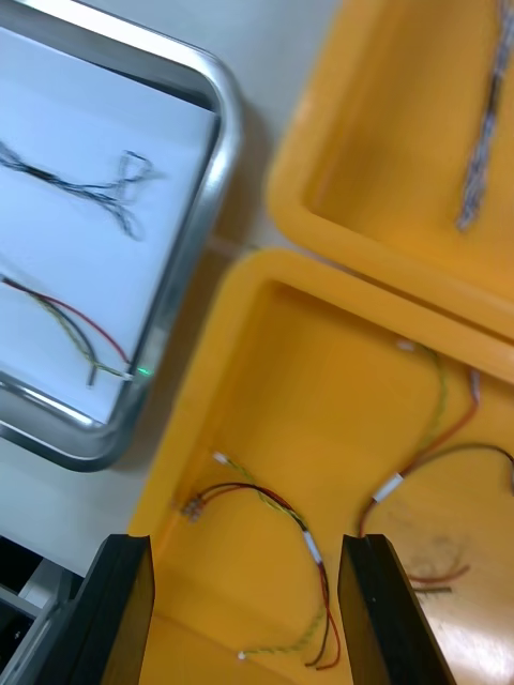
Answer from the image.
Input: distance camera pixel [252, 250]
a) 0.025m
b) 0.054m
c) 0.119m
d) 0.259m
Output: d
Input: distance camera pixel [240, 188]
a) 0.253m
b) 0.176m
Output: a
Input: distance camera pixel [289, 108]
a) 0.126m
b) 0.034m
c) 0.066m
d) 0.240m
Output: d
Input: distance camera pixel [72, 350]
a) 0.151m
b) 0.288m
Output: b
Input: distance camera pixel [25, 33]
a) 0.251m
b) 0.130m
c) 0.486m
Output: a
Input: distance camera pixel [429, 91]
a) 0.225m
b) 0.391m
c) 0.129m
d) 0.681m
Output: a
